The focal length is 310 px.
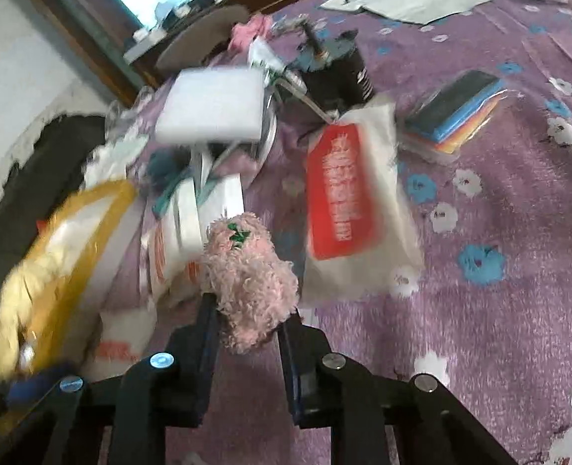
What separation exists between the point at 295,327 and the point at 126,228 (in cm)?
24.4

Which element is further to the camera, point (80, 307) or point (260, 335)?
point (80, 307)

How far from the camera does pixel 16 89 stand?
1003 mm

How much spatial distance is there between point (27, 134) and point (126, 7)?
0.866 metres

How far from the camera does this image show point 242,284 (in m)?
0.102

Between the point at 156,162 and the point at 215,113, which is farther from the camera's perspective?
the point at 156,162

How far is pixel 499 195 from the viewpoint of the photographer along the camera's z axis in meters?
0.135

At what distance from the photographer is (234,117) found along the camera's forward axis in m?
0.180

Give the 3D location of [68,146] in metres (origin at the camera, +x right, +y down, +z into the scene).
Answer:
(-1.010, -0.402, 1.134)

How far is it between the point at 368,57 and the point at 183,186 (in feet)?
0.775

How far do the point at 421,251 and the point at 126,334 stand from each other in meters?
0.199

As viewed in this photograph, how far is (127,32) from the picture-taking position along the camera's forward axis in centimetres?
117.6

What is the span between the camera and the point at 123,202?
0.899 ft

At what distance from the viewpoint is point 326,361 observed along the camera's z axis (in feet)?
0.258

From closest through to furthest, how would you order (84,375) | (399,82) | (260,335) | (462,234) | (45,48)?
(260,335) < (462,234) < (84,375) < (399,82) < (45,48)

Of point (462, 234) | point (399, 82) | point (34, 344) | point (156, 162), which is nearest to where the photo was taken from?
point (462, 234)

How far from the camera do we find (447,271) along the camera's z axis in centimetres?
12.9

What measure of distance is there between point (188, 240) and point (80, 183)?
1.300 metres

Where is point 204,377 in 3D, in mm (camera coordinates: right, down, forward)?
(-22, 41, 77)

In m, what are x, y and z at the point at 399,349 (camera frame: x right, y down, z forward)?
(0.050, 0.050, 0.119)

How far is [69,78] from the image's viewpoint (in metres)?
1.310

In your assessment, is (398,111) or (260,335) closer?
(260,335)

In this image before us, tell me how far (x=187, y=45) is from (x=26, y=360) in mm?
638
